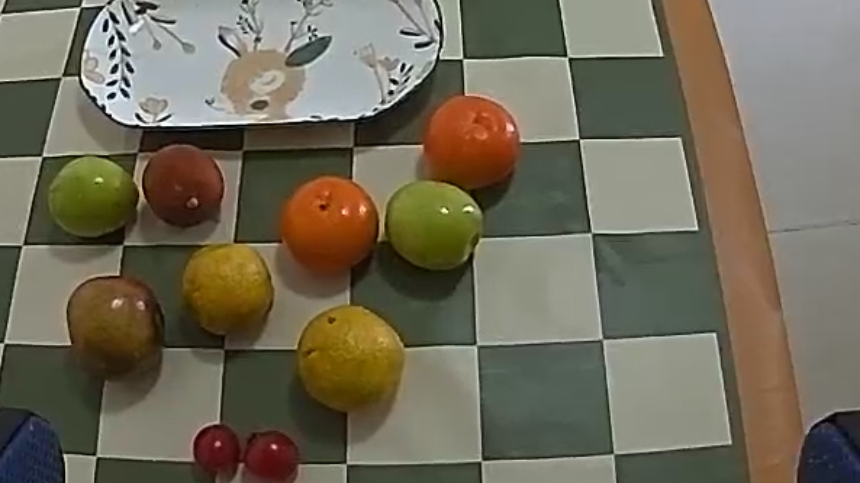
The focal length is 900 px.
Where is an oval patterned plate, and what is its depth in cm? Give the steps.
Position in the image: (253, 44)
Endpoints: (83, 51), (441, 36)
Size in pixels = √((441 - 83)² + (51 - 36)²) = 358 px
True size ≈ 28.0 cm
Distance = focal length · true size / size in pixels = 900 · 28.0 / 358 = 70.4 cm
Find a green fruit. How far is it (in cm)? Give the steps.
Position in the image: (430, 219)
Endpoints: (386, 217), (482, 233)
Size in pixels = √((482 - 386)² + (233 - 217)²) = 97 px
True size ≈ 6.1 cm
Distance = focal length · true size / size in pixels = 900 · 6.1 / 97 = 56.6 cm
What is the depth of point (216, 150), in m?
0.638
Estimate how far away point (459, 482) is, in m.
0.505
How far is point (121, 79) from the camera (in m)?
0.660
